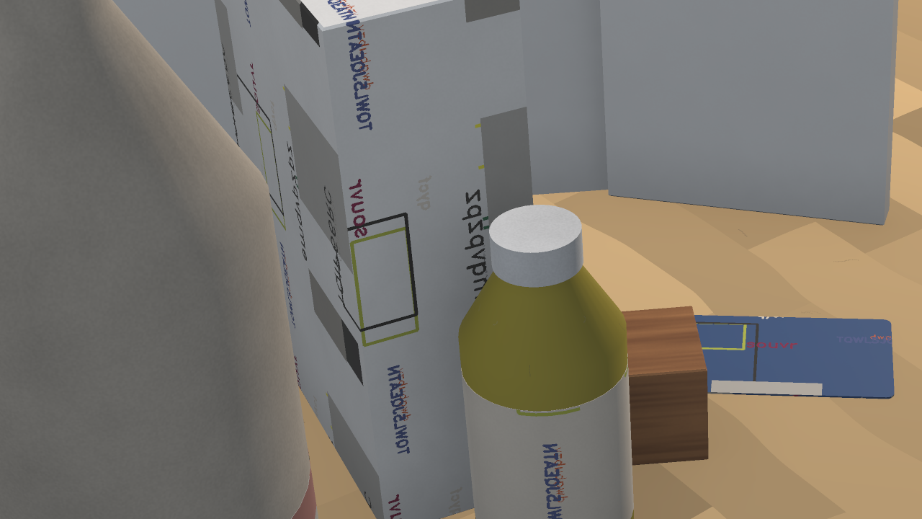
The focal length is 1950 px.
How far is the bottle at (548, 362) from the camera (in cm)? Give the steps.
Actual size ≈ 5.5 cm
Opposite edges: (461, 366), (628, 360)
Size in pixels = sqrt((628 - 461)^2 + (366 - 360)^2) = 167 px
Depth = focal length * actual size / size in pixels = 1950 * 5.5 / 167 = 64.2 cm
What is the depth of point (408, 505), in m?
0.703
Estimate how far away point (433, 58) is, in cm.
61.9
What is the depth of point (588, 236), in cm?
87.2
